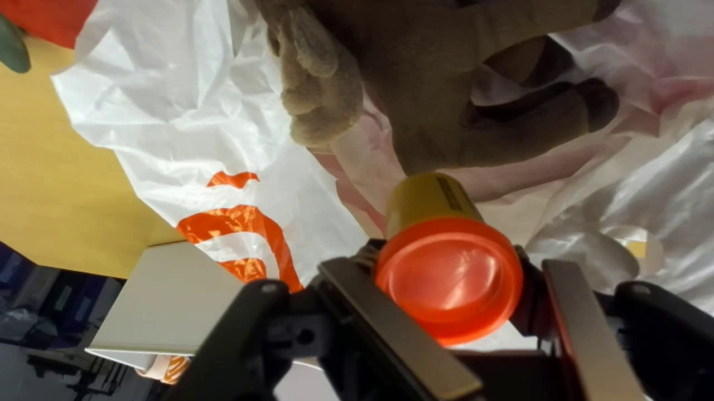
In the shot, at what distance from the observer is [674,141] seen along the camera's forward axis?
0.224 meters

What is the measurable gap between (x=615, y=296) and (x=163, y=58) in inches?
8.88

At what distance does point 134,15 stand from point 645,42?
0.841ft

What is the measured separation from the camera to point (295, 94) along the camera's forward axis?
7.86 inches

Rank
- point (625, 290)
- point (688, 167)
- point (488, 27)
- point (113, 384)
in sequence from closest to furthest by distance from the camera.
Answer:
point (625, 290) < point (488, 27) < point (688, 167) < point (113, 384)

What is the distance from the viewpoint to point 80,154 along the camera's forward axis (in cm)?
44.9

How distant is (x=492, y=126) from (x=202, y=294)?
41.0 centimetres

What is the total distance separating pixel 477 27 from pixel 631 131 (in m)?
0.121

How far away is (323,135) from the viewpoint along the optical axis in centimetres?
21.3

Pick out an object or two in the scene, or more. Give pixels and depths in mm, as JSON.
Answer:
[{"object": "small tub", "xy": [446, 284], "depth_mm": 133}]

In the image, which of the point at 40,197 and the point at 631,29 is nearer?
the point at 631,29

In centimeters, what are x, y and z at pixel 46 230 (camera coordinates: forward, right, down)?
(65.9, -50.3, 4.4)

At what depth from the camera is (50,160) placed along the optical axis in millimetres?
468

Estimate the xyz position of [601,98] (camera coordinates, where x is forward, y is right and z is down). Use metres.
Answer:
(0.227, 0.135, -0.058)

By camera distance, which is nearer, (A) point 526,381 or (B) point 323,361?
(A) point 526,381

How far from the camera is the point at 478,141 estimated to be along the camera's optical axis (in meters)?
0.247

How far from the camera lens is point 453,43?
0.659 feet

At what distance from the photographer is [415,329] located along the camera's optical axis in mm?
93
